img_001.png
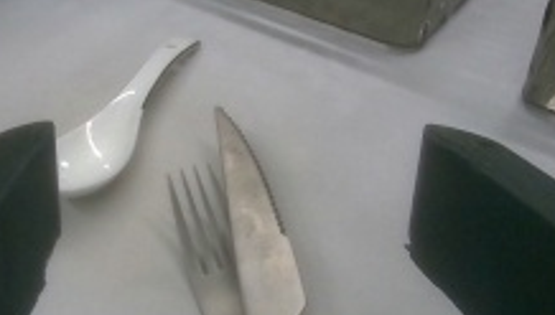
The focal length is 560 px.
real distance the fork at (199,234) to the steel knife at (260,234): 0.032 meters
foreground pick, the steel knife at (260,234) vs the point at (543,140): The steel knife at (260,234)
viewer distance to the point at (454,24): 0.305 meters
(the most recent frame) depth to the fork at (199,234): 0.220 meters
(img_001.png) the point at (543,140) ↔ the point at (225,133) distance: 0.130 meters
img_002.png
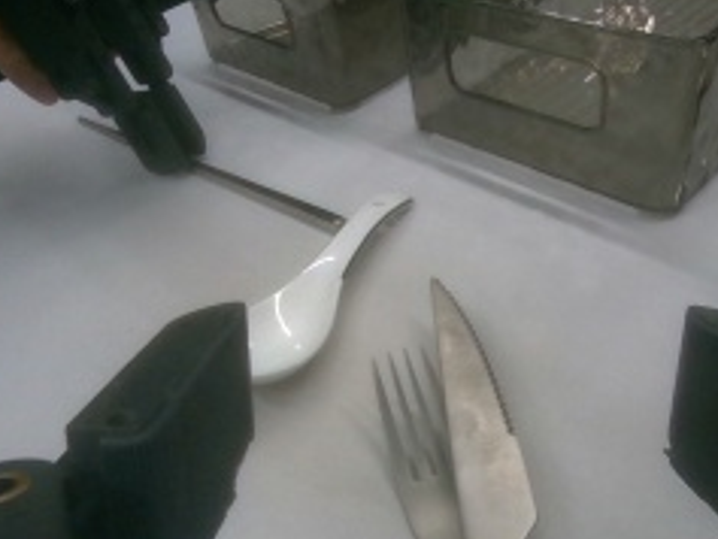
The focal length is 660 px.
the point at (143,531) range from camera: 0.067 meters
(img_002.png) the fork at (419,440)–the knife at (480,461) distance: 0.032 meters
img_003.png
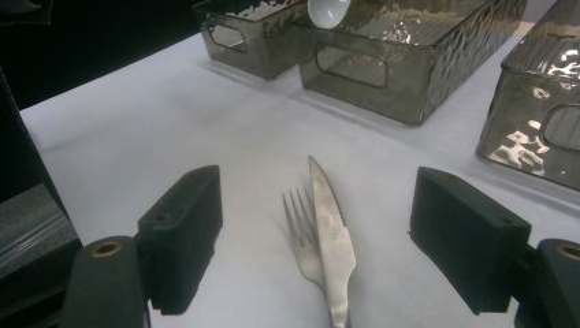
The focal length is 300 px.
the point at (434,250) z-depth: 0.089 meters
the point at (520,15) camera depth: 0.361 meters
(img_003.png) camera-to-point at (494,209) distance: 0.072 meters
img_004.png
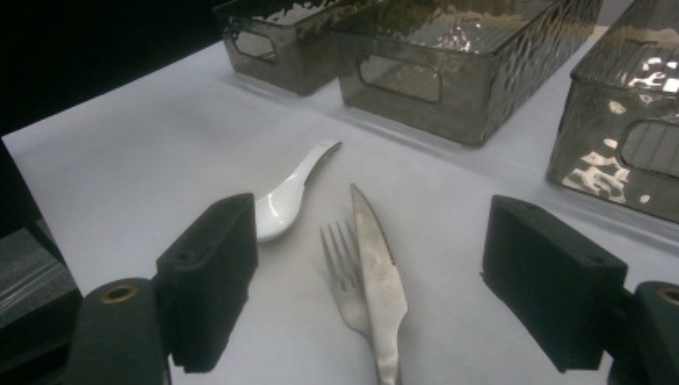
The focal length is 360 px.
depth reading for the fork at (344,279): 0.213 meters
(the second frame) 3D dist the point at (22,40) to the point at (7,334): 0.128 meters
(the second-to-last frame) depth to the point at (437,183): 0.086 meters
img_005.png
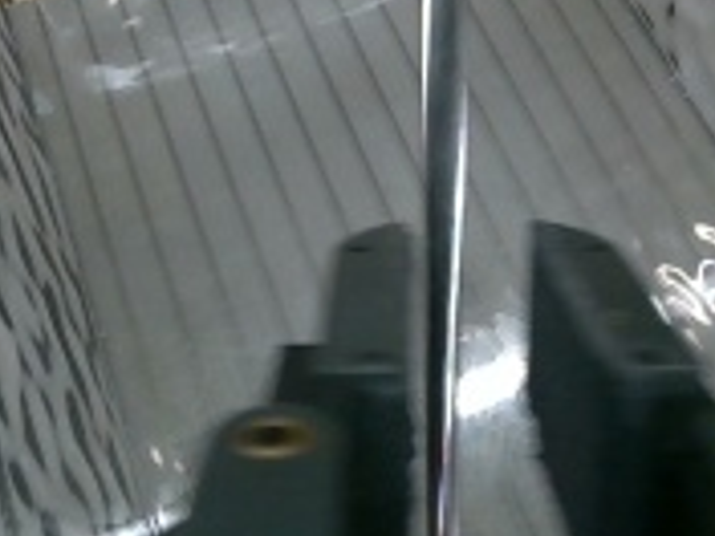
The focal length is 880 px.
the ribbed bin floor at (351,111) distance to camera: 0.212 meters
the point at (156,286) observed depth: 0.197 meters
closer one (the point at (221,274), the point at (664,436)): The point at (664,436)
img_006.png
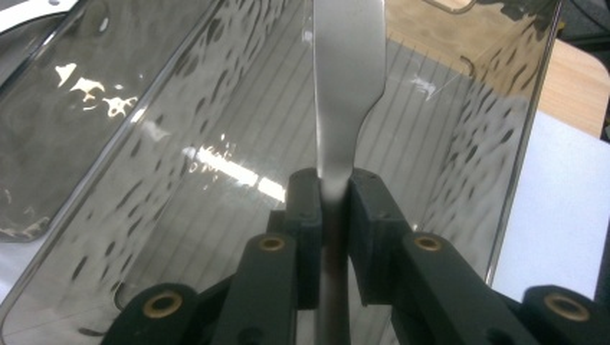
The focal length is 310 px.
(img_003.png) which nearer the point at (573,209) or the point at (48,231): The point at (573,209)
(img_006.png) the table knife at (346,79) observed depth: 0.078 meters
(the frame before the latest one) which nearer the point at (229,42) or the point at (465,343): The point at (465,343)
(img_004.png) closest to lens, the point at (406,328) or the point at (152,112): The point at (406,328)
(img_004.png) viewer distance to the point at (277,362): 0.184 meters
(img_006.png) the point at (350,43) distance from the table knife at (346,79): 0.009 meters
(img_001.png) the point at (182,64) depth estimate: 0.296 meters
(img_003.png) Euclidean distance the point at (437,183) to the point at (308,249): 0.130 meters
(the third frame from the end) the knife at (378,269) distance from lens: 0.195 meters
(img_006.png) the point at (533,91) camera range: 0.150 meters
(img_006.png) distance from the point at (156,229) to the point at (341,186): 0.142 meters
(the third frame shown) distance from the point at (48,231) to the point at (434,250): 1.528 meters
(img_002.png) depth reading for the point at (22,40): 0.300 meters
